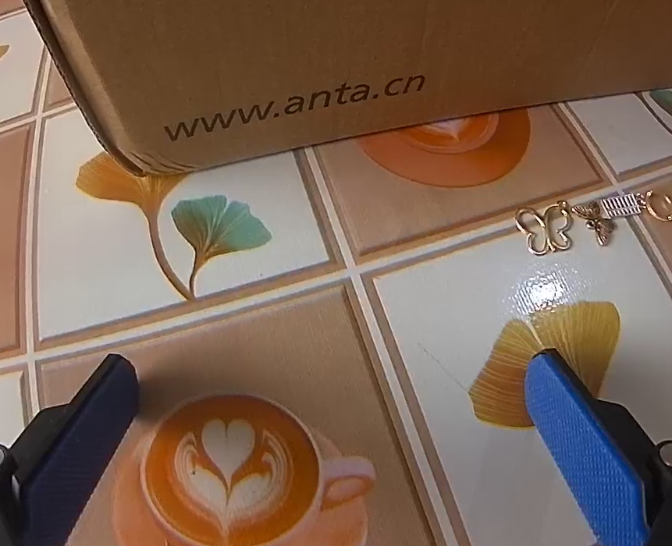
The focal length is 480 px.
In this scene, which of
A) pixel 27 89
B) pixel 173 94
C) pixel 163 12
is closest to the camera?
pixel 163 12

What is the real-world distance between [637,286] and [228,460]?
126 mm

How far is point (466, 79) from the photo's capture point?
135 millimetres

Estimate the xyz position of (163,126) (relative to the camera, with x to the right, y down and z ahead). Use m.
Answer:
(-0.048, -0.040, 0.121)

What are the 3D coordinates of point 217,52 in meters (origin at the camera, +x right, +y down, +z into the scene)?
(-0.029, -0.052, 0.104)

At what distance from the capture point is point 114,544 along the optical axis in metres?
0.097

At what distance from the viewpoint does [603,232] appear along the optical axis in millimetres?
135

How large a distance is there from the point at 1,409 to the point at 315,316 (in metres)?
0.096

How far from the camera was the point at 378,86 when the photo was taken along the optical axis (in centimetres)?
12.9

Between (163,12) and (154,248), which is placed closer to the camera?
(163,12)

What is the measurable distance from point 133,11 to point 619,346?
151mm

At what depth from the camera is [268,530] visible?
3.98 inches

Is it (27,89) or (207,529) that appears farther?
(27,89)

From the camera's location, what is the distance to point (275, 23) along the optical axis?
0.329 feet

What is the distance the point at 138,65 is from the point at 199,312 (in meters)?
0.066

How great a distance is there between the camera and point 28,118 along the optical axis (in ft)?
0.507

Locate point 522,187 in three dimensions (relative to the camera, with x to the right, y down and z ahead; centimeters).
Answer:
(5.9, -2.6, 14.2)

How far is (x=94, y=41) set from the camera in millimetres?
89

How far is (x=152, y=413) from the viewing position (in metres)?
0.112

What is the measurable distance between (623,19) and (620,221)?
68 millimetres

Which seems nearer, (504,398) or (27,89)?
(504,398)

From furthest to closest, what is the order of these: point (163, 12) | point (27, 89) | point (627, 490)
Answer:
point (27, 89)
point (163, 12)
point (627, 490)

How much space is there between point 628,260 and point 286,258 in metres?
0.106
